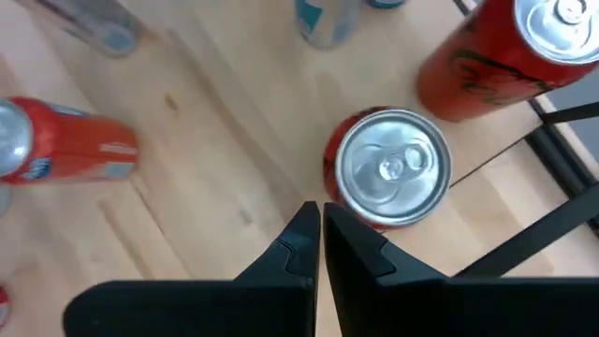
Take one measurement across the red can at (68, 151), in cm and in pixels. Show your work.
True span ≈ 5.8 cm
Edges: (68, 108), (68, 181)
Apparent span = 181 − 108 = 73 px
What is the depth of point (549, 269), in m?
0.293
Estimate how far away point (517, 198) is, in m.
0.297
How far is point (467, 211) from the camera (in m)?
0.299
